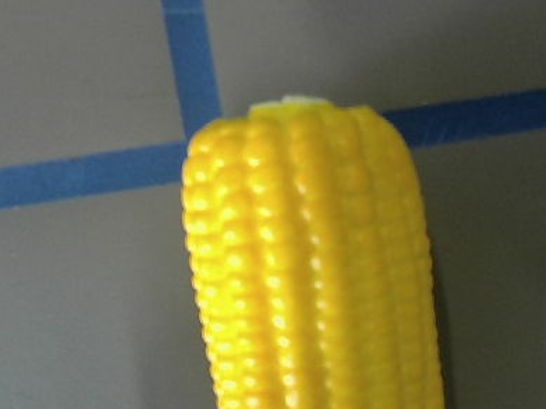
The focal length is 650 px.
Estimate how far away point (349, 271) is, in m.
0.121
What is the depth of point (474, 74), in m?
0.161
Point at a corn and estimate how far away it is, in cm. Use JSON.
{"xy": [308, 243], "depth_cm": 11.9}
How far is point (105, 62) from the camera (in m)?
0.156
